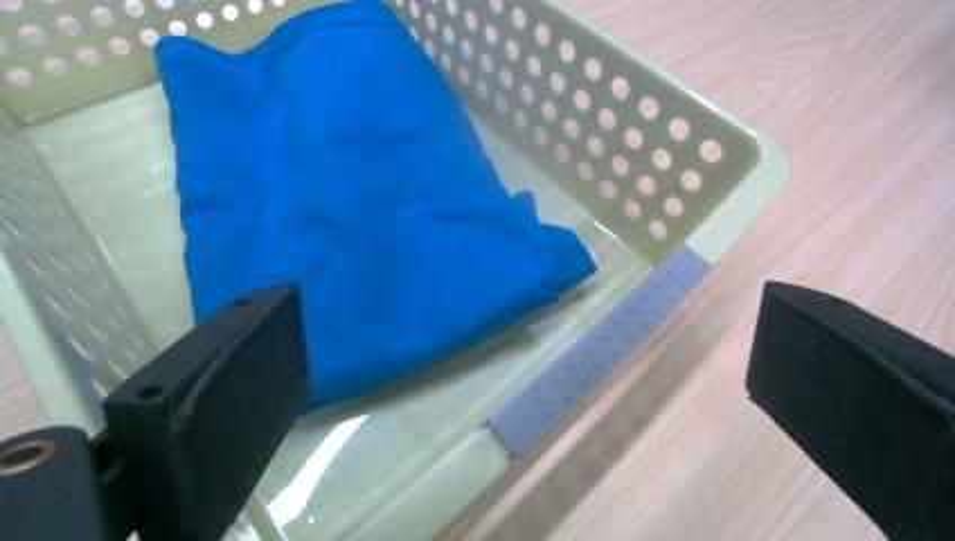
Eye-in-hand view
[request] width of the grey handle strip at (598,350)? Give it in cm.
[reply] 1.0
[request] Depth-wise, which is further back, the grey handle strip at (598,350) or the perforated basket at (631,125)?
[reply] perforated basket
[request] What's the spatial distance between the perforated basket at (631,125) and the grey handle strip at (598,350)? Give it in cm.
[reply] 12.3
